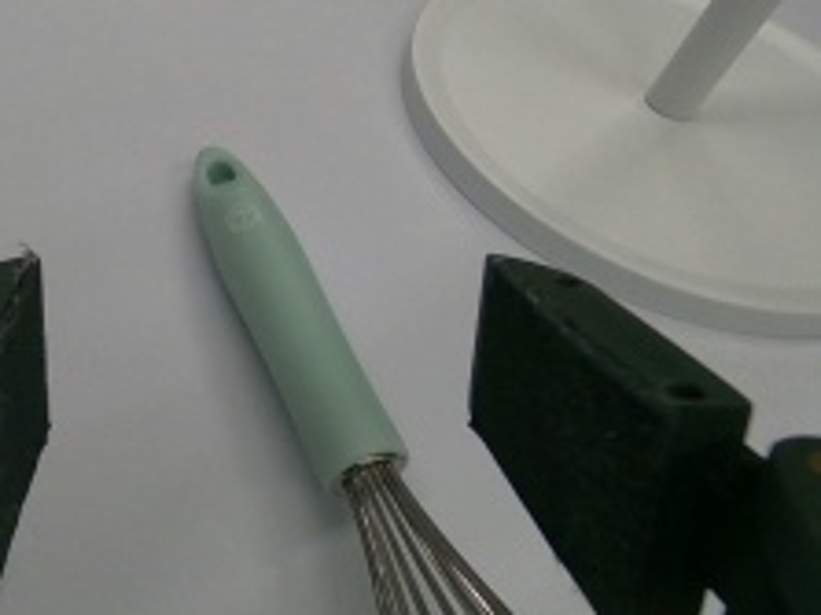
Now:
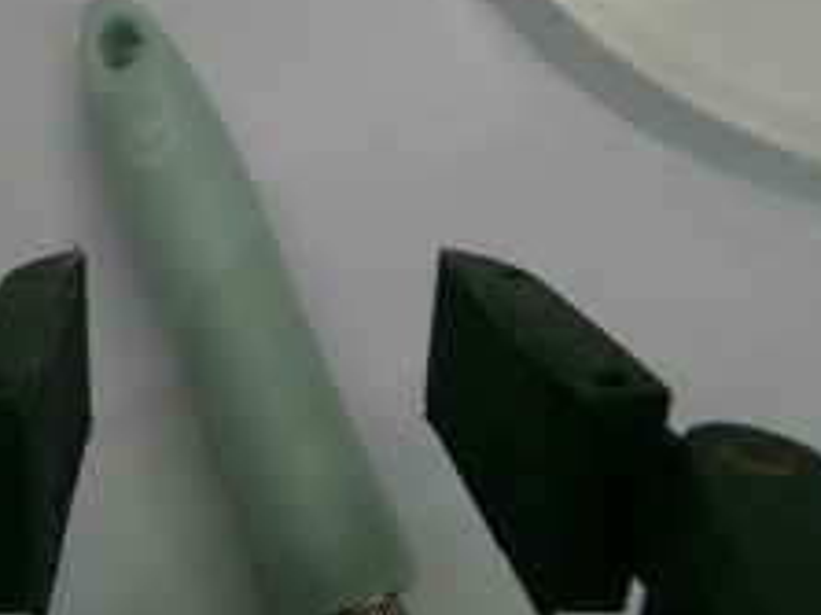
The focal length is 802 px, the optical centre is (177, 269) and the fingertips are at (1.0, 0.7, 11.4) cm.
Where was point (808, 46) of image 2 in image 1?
[654, 225]
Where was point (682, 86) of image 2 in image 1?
[577, 238]
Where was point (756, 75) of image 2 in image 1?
[624, 237]
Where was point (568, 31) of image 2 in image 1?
[503, 203]
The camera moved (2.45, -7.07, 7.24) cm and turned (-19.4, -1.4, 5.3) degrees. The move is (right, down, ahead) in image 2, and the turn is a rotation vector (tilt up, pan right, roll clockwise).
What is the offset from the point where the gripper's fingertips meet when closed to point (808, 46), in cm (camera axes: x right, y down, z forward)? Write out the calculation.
Match in image 1: (654, 225)
Lens distortion: small
With the camera's turn undone = (654, 225) rotated by (19.4, 1.4, -5.3) degrees = (707, -119)
Parallax in y = -119 - 46 = -165 px
Pixels from centre = -119 - 269 = -388 px
Depth = (focal length * move down - pixels from centre * move ahead) / parallax = (802 * (-7.07) - (-388) * 7.24) / (-165) = (-5670.14 - (-2809.12)) / (-165) = -2861.02 / (-165) = 17.3 cm
Right of the camera: about 13.8 cm
Down from the camera: about -4.9 cm
Offset = (right, down, depth) - fingertips = (13.8, -4.9, 17.3) - (1.0, 0.7, 11.4) = (12.8, -5.6, 5.9) cm
Would closing now pinch that exact spot? no
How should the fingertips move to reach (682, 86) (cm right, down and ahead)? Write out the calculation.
Match in image 1: (577, 238)
Lens distortion: small
With the camera's turn undone = (577, 238) rotated by (19.4, 1.4, -5.3) degrees = (619, -94)
Parallax in y = -94 - 86 = -180 px
Pixels from centre = -94 - 269 = -363 px
Depth = (focal length * move down - pixels from centre * move ahead) / parallax = (802 * (-7.07) - (-363) * 7.24) / (-180) = (-5670.14 - (-2628.12)) / (-180) = -3042.02 / (-180) = 16.9 cm
Right of the camera: about 10.8 cm
Down from the camera: about -3.9 cm
Offset = (right, down, depth) - fingertips = (10.8, -3.9, 16.9) - (1.0, 0.7, 11.4) = (9.8, -4.6, 5.5) cm
Would closing now pinch that exact spot? no
